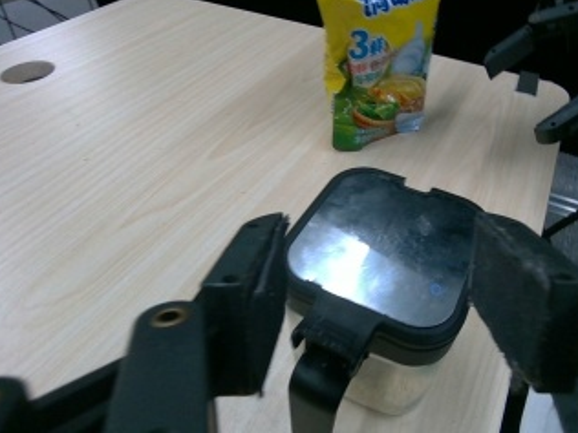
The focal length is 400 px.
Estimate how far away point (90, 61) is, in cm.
43.0
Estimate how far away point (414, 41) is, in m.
0.29
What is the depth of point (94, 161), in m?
0.32
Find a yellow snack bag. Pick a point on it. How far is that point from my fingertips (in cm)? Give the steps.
Where the fingertips would meet: pixel (383, 240), depth ≈ 11.4 cm
Yellow snack bag: pixel (379, 26), depth ≈ 27.4 cm
Forward = object depth − fingertip depth = 27.4 − 11.4 = 16.0 cm
Right of the fingertips ≈ 1.1 cm
Down from the fingertips ≈ -13.8 cm
Straight-line distance = √(forward² + right² + down²) = √(16.0² + 1.1² + (-13.8)²) = 21.2 cm
